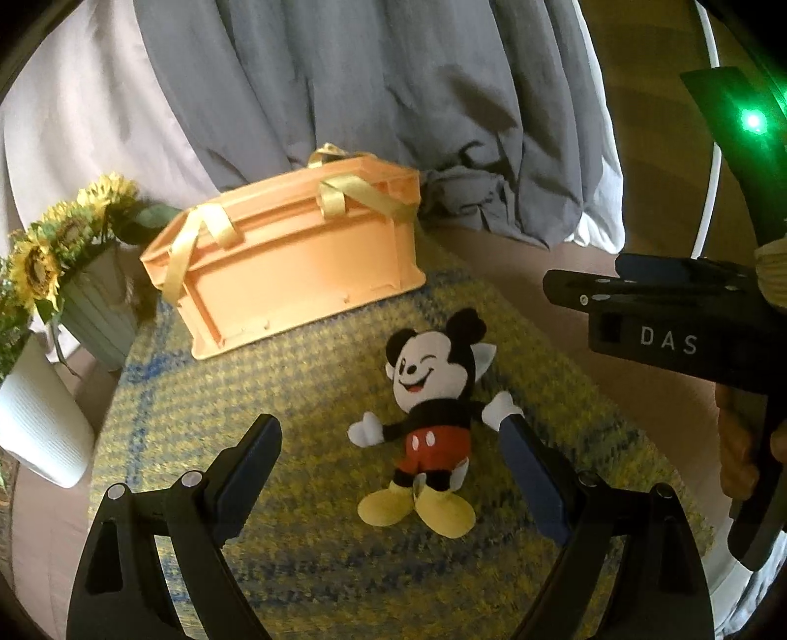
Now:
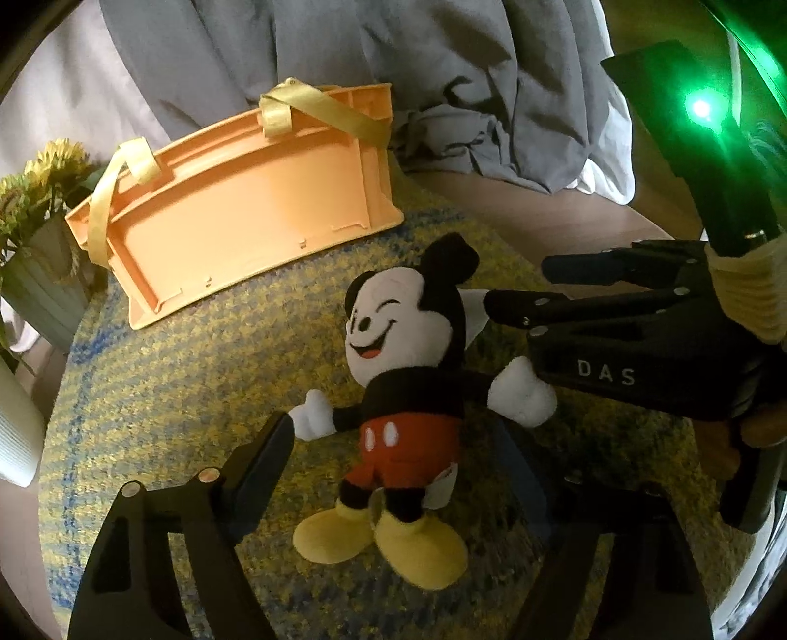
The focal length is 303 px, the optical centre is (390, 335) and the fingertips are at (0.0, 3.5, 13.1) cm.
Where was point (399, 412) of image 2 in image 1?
[435, 425]
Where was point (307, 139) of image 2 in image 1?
[354, 218]
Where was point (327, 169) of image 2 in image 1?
[368, 240]
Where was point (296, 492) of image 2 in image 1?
[353, 482]
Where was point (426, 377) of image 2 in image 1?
[451, 405]
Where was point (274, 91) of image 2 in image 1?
[329, 177]
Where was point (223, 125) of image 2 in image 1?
[287, 202]
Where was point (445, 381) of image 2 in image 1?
[461, 407]
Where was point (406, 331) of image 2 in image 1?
[440, 375]
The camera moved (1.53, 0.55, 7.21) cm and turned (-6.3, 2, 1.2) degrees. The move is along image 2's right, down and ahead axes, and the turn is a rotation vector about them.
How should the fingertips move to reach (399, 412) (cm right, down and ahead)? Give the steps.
In image 1: (435, 425)
Lens distortion: too large to triangulate
Estimated depth ≈ 10.9 cm
Right of the camera = (x − centre x) × depth ÷ focal length = (399 − 390) × 10.9 ÷ 303 = 0.3 cm
Down from the camera = (y − centre y) × depth ÷ focal length = (412 − 335) × 10.9 ÷ 303 = 2.8 cm
From the fingertips = (right, down, depth) − fingertips = (0.3, 2.8, 10.9) − (0.0, 3.5, 13.1) = (0.3, -0.7, -2.2) cm
Between the fingers? maybe
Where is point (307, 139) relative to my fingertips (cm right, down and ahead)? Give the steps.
In image 1: (354, 218)
Lens distortion: too large to triangulate
Estimated depth ≈ 18.4 cm
Right of the camera ≈ -6.1 cm
Down from the camera ≈ -14.5 cm
From the fingertips = (right, down, depth) − fingertips = (-6.1, -14.5, 18.4) − (0.0, 3.5, 13.1) = (-6.1, -18.0, 5.3) cm
Between the fingers? no
